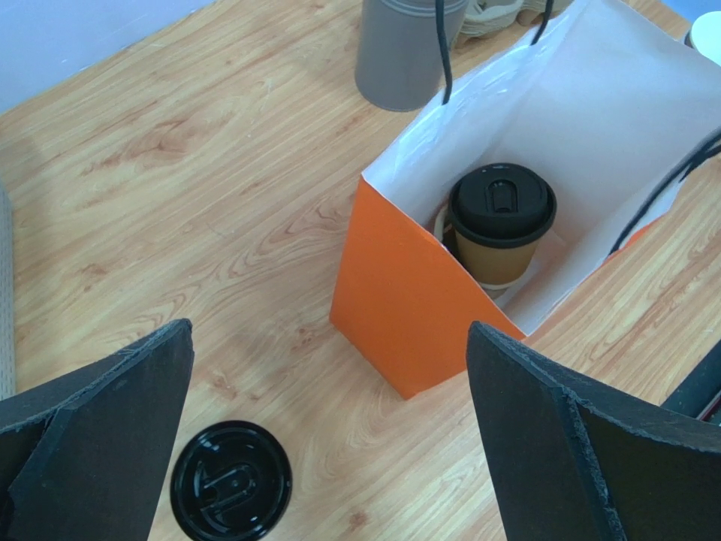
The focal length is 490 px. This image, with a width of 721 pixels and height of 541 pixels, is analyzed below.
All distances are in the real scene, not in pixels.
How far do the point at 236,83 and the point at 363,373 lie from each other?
14.91 inches

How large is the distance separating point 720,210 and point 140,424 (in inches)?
26.66

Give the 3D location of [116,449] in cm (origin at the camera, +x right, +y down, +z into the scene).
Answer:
(-4.8, 3.5, 9.3)

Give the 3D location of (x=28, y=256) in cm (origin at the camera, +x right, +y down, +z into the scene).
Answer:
(-34.3, -1.4, 48.0)

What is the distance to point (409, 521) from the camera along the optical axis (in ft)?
1.406

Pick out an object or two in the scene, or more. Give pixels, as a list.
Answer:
- small tan ribbed paper cup (496, 258)

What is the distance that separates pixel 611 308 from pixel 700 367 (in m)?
0.103

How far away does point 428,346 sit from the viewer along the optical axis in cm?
33.8

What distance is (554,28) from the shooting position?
315 millimetres

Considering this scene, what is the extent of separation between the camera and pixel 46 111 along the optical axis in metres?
0.545

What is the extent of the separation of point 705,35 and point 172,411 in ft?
1.914

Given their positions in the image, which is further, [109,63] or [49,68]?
[109,63]

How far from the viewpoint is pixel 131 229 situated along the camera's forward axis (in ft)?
1.650

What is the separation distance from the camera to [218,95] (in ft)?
1.893

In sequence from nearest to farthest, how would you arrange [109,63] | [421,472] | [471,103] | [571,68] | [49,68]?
1. [471,103]
2. [571,68]
3. [421,472]
4. [49,68]
5. [109,63]

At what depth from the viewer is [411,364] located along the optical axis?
15.28 inches

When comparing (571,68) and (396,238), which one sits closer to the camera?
(396,238)

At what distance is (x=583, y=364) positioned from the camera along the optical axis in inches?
19.64
